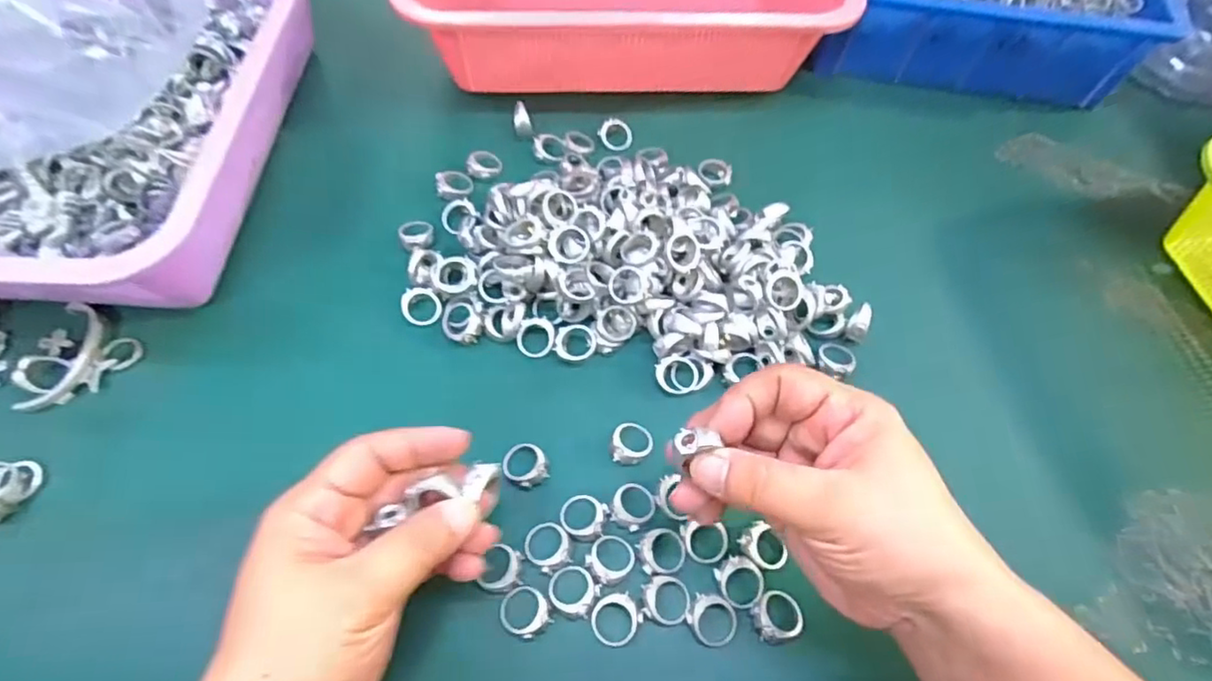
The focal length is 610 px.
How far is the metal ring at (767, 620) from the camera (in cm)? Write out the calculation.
Endpoints: (750, 613), (803, 613)
Physical size ≈ 2.4 cm
Size in pixels = 803 - 750 = 53 px
Depth = focal length × physical size / size in pixels = 610 × 2.4 / 53 = 27.6 cm
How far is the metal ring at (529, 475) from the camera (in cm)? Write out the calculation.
Endpoints: (500, 465), (549, 465)
Physical size ≈ 2.5 cm
Size in pixels = 549 - 500 = 49 px
Depth = focal length × physical size / size in pixels = 610 × 2.5 / 49 = 31.1 cm
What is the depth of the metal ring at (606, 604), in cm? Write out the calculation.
Endpoints: (614, 593), (614, 647)
Physical size ≈ 2.5 cm
Size in pixels = 647 - 593 = 54 px
Depth = focal length × physical size / size in pixels = 610 × 2.5 / 54 = 28.2 cm
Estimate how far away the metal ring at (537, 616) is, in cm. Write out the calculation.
Endpoints: (524, 585), (524, 639)
Physical size ≈ 2.5 cm
Size in pixels = 639 - 585 = 54 px
Depth = focal length × physical size / size in pixels = 610 × 2.5 / 54 = 28.2 cm
